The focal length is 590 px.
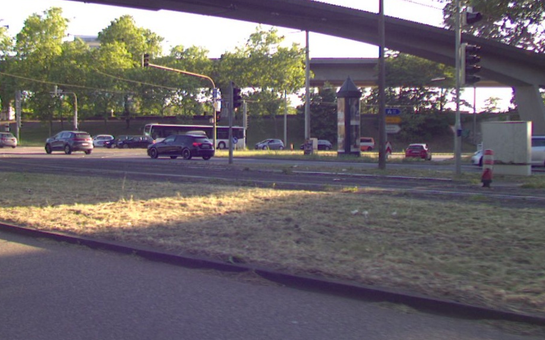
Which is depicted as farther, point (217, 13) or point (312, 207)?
point (217, 13)

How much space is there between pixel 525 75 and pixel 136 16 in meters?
23.2

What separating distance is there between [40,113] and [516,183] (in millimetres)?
70892

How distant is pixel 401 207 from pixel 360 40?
57.3 ft

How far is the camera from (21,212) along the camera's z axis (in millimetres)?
9826

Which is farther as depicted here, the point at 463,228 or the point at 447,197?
the point at 447,197

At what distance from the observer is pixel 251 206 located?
11193mm

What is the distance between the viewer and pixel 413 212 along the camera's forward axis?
32.4ft

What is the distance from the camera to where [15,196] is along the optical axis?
12.9 metres

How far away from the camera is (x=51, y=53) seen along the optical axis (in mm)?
74648

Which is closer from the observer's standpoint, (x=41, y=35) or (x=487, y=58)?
(x=487, y=58)

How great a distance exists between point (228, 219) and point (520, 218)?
14.4 ft

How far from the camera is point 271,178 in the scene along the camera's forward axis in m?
19.1

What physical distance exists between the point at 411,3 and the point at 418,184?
1433 cm

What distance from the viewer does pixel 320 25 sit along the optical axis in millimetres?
25519

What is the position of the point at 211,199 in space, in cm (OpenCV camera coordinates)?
(-125, 58, 1199)

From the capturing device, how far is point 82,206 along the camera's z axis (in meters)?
10.9

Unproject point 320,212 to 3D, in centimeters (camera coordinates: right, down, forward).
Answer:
(76, 67, 1006)

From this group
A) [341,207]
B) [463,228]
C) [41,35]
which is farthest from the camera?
[41,35]

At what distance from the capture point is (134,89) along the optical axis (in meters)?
77.5

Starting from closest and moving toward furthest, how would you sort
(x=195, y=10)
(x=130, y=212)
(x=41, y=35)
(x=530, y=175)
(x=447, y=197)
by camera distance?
(x=130, y=212)
(x=447, y=197)
(x=530, y=175)
(x=195, y=10)
(x=41, y=35)

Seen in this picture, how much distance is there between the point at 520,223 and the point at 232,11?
52.7 feet

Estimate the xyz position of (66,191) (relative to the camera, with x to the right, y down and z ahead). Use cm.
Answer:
(-485, 52, 1361)
